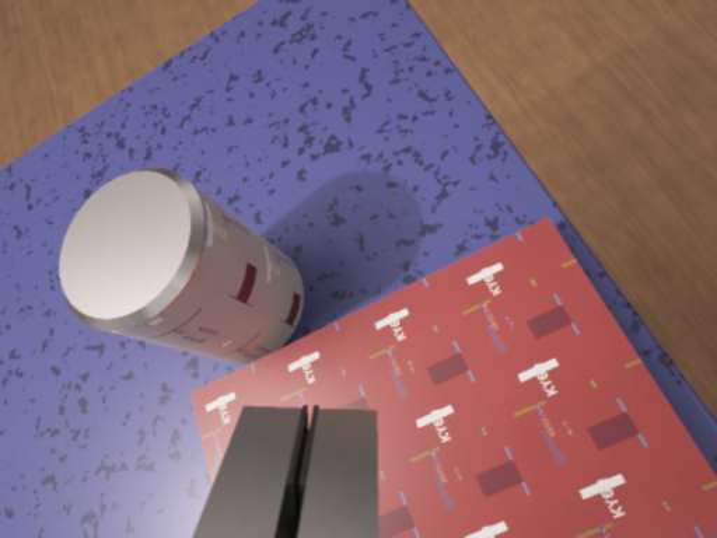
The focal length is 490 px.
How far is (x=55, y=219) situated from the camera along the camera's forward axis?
38.3 centimetres

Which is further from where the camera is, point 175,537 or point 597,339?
point 175,537

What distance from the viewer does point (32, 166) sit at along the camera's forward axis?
411 mm

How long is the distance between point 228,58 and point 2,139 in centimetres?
176.8

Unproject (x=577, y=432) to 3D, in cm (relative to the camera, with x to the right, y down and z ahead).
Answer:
(9.6, 7.2, 21.6)

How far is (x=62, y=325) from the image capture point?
1.139 ft

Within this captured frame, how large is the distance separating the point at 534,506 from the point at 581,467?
2.7 centimetres

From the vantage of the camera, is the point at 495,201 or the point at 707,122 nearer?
the point at 495,201

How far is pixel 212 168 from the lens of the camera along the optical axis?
35.0 cm

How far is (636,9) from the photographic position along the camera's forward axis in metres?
1.14

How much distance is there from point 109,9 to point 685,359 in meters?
2.03

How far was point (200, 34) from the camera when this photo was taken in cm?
156.3

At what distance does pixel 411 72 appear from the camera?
1.064ft

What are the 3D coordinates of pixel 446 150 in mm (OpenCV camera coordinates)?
(53, -72, 298)

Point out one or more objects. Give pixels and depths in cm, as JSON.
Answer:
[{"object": "book", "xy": [493, 405], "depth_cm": 23.0}, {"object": "can", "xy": [178, 271], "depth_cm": 19.3}]

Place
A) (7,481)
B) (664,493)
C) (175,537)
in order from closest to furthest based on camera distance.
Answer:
(664,493) < (175,537) < (7,481)

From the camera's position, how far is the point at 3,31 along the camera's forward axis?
1.92m

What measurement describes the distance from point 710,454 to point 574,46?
1171 millimetres
